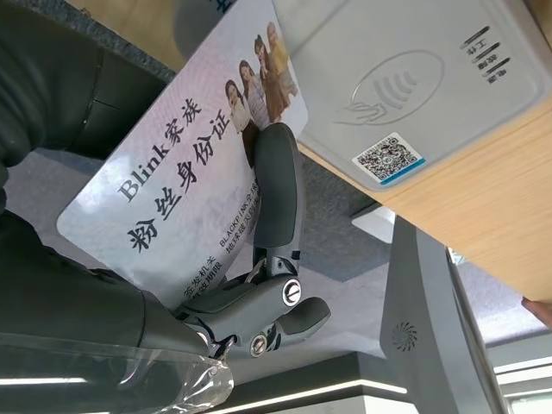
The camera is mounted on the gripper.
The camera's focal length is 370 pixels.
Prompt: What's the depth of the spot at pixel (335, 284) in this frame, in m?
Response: 2.0 meters

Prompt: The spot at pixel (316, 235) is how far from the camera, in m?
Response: 1.7 meters

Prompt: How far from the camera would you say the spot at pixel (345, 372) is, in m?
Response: 3.2 meters

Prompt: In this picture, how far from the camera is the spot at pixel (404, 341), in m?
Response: 1.2 meters

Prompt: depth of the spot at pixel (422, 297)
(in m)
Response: 1.2 meters

